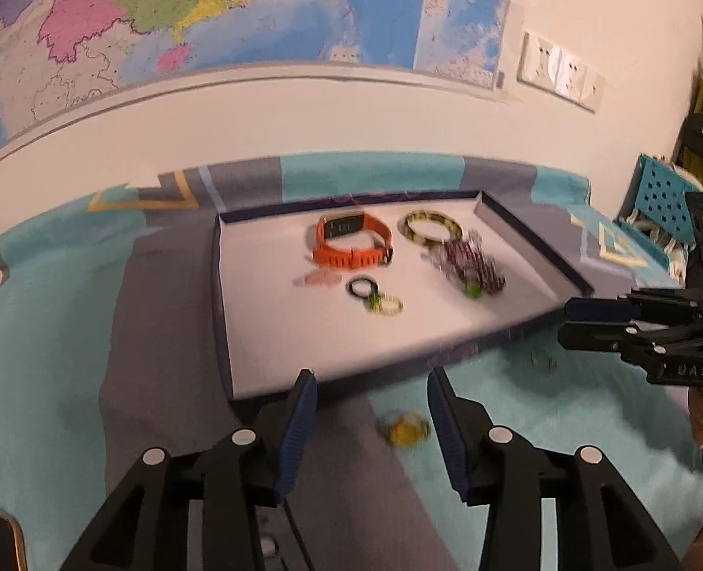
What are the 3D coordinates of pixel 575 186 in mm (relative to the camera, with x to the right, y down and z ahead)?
(451, -208, 501)

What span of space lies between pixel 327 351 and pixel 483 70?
416 mm

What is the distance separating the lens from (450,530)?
11.5 cm

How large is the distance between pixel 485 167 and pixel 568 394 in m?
0.36

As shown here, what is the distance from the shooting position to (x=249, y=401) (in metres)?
0.14

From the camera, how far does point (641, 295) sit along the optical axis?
6.22 inches

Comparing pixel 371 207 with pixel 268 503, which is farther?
pixel 371 207

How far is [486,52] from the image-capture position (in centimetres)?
31.5

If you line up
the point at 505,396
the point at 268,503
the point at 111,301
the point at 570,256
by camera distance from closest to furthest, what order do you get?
the point at 268,503
the point at 505,396
the point at 111,301
the point at 570,256

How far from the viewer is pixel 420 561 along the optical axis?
10.3 centimetres

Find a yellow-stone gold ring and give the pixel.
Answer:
(405, 428)

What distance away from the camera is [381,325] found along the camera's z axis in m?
0.21

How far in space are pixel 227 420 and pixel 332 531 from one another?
81 millimetres

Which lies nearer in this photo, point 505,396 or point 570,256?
point 505,396

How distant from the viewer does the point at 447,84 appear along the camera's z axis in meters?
0.34

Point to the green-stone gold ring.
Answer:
[386, 304]

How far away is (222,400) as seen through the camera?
0.16 m

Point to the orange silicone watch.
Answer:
(353, 243)

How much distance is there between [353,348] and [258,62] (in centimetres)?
30.2

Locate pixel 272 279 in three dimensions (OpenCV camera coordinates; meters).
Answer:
(-0.062, -0.005, 0.242)
